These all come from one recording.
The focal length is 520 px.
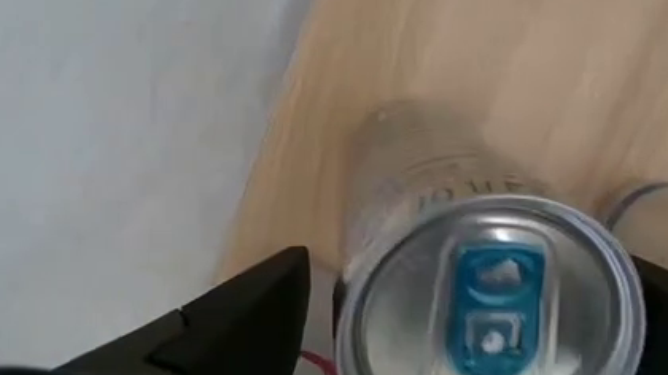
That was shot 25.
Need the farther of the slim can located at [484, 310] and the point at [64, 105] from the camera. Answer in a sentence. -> Of the two, the slim can located at [484, 310] and the point at [64, 105], the farther is the point at [64, 105].
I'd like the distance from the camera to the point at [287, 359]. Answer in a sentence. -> Relative to the camera, the point at [287, 359] sits at a depth of 9.5 cm.
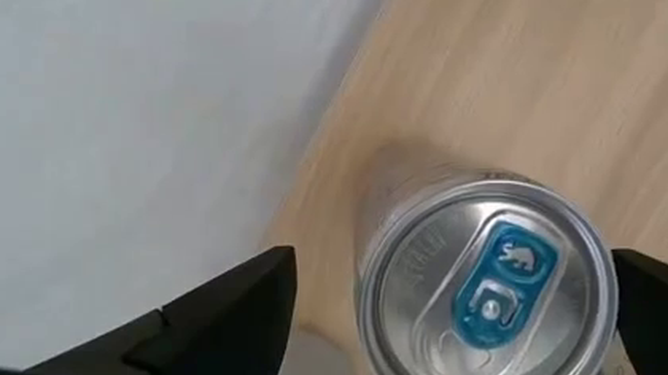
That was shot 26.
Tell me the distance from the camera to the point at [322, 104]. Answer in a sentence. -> The camera is separated from the point at [322, 104] by 26.3 cm.
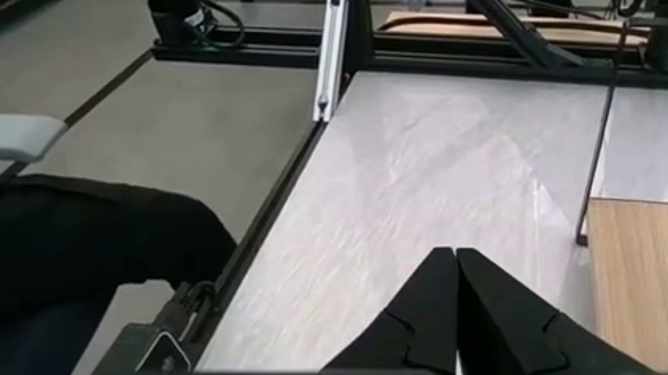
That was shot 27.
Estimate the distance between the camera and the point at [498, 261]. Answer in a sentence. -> The depth of the point at [498, 261] is 38.8 cm.
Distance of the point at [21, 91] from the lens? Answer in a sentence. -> The distance between the lens and the point at [21, 91] is 255.1 cm.
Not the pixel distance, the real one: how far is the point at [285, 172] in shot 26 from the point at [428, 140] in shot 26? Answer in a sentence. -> The straight-line distance between the point at [285, 172] in shot 26 and the point at [428, 140] in shot 26 is 8.1 cm.
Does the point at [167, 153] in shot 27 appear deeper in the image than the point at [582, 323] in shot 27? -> Yes
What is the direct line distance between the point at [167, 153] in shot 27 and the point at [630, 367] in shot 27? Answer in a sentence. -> The distance of the point at [167, 153] in shot 27 from the point at [630, 367] in shot 27 is about 211.1 cm.
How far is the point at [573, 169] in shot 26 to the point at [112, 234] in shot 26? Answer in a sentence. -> Measured point to point, the point at [573, 169] in shot 26 and the point at [112, 234] in shot 26 are 22.8 cm apart.
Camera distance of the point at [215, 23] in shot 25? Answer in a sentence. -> The distance between the lens and the point at [215, 23] in shot 25 is 24.2 cm.
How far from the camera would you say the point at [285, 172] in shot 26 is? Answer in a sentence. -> Relative to the camera, the point at [285, 172] in shot 26 sits at a depth of 26.9 cm.
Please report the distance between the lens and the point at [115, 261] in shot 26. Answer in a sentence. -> The range from the camera to the point at [115, 261] in shot 26 is 27.6 cm.
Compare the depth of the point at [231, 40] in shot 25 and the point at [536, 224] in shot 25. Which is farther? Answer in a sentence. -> Between the point at [231, 40] in shot 25 and the point at [536, 224] in shot 25, the greater distance from the camera belongs to the point at [231, 40] in shot 25.
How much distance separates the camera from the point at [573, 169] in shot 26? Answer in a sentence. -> Looking through the camera, the point at [573, 169] in shot 26 is about 22.3 cm away.
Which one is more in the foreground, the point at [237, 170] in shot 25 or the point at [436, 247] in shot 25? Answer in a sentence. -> Of the point at [237, 170] in shot 25 and the point at [436, 247] in shot 25, the lower depth value goes to the point at [436, 247] in shot 25.
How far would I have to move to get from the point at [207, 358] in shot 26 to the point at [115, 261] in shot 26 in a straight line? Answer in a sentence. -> Between the point at [207, 358] in shot 26 and the point at [115, 261] in shot 26, the distance is 22.3 cm.
